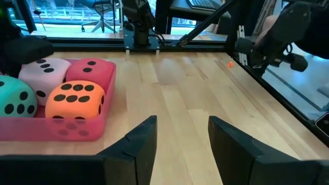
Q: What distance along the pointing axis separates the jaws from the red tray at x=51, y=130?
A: 14.1 cm from the fingertips.
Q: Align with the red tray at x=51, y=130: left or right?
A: For the red tray at x=51, y=130, it's left.
